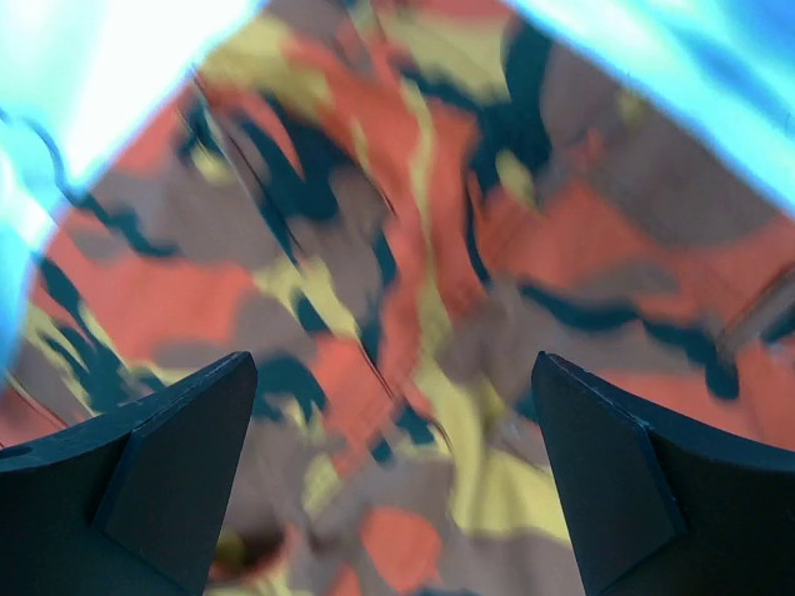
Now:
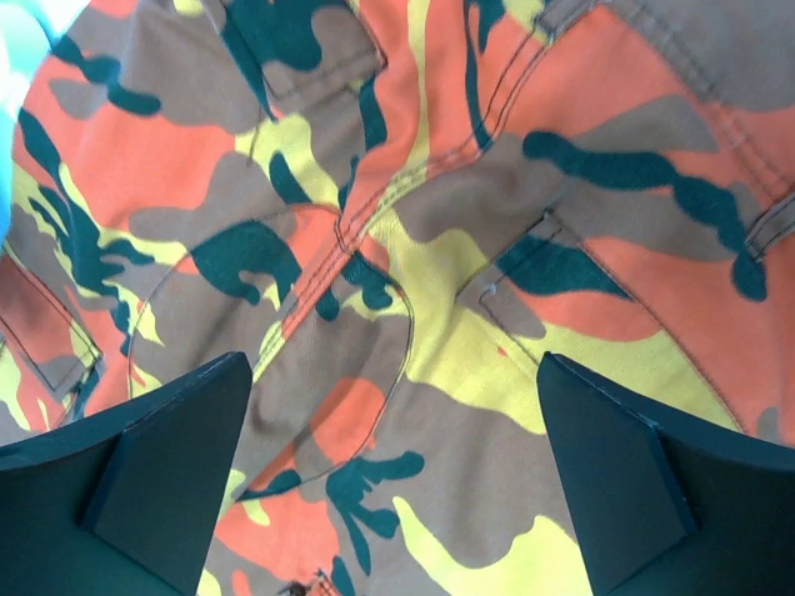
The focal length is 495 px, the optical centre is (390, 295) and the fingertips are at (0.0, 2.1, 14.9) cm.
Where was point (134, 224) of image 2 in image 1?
[156, 355]
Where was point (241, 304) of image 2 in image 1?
[264, 421]
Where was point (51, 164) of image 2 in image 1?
[72, 305]
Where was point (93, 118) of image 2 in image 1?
[114, 262]
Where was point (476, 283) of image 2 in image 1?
[498, 424]
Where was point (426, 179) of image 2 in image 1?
[449, 325]
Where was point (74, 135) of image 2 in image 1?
[95, 279]
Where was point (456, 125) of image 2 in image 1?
[462, 271]
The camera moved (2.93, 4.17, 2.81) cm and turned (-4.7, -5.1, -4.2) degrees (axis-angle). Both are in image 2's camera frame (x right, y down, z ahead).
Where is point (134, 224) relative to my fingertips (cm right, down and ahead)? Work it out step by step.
Match in image 1: (156, 355)
Lens distortion: small
With the camera's turn undone = (156, 355) rotated by (4.7, 5.1, 4.2) degrees = (207, 298)
Parallax in y = 298 - 224 = 74 px
Pixels from centre = 298 - 295 = 3 px
Depth = (focal length * move down - pixels from centre * move ahead) / parallax = (495 * 4.17 - 3 * 2.81) / 74 = (2064.15 - 8.43) / 74 = 2055.72 / 74 = 27.8 cm
Right of the camera ≈ -14.6 cm
Down from the camera ≈ -4.0 cm
Offset = (right, down, depth) - fingertips = (-14.6, -4.0, 27.8) - (0.0, 2.1, 14.9) = (-14.6, -6.1, 12.9) cm
Between the fingers? no
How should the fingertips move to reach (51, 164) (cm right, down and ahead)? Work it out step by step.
Match in image 1: (72, 305)
Lens distortion: small
With the camera's turn undone = (72, 305) rotated by (4.7, 5.1, 4.2) degrees = (132, 244)
Parallax in x = 132 - 51 = 81 px
Pixels from centre = 132 - 390 = -258 px
Depth = (focal length * move right - pixels from centre * move ahead) / parallax = (495 * 2.93 - (-258) * 2.81) / 81 = (1450.35 - (-724.98)) / 81 = 2175.33 / 81 = 26.9 cm
Right of the camera ≈ -18.7 cm
Down from the camera ≈ -7.2 cm
Offset = (right, down, depth) - fingertips = (-18.7, -7.2, 26.9) - (0.0, 2.1, 14.9) = (-18.7, -9.3, 12.0) cm
Between the fingers? no
